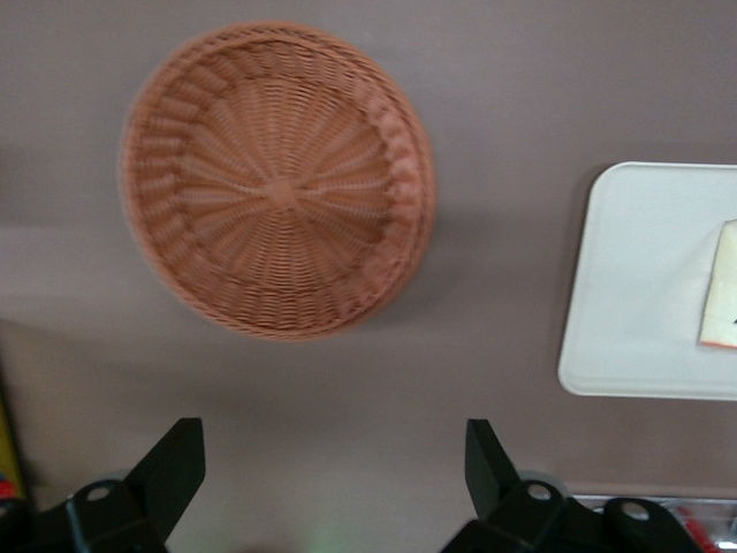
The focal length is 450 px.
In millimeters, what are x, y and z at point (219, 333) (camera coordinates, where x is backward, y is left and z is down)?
(-524, 179, 60)

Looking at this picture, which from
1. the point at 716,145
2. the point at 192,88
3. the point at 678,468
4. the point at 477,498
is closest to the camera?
the point at 477,498

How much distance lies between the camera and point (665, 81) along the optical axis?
1.394 feet

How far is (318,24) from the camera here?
418mm

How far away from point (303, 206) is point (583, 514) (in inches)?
15.75

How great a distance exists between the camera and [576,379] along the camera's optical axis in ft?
1.73

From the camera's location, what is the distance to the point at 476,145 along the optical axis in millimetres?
448

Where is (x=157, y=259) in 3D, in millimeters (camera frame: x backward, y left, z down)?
(-439, 212, -22)

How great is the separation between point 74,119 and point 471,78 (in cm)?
40.1

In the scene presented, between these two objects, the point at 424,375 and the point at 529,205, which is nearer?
the point at 529,205

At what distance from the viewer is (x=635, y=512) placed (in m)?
0.09

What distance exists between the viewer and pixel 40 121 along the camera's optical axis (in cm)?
45.4

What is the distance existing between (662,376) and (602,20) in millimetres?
390

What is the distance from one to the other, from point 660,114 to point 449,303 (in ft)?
0.92

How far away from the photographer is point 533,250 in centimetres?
48.0

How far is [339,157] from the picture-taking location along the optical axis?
1.458 ft

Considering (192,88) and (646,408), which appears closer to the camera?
(192,88)

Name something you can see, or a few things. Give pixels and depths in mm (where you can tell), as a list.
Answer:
- tray (644,289): 488 mm
- sandwich (723,301)
- basket (276,179): 453 mm
